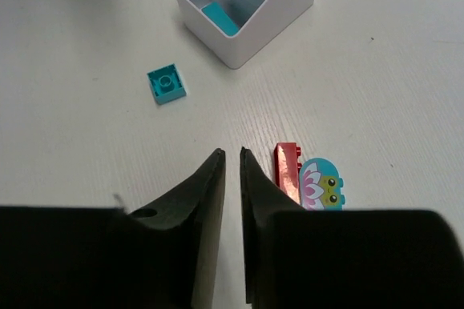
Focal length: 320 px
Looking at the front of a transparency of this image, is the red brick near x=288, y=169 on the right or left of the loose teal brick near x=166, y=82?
Right.
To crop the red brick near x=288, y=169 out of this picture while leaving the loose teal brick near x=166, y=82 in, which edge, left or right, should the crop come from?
Right.
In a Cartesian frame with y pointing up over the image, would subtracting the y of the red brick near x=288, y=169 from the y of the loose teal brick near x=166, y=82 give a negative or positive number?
Positive.
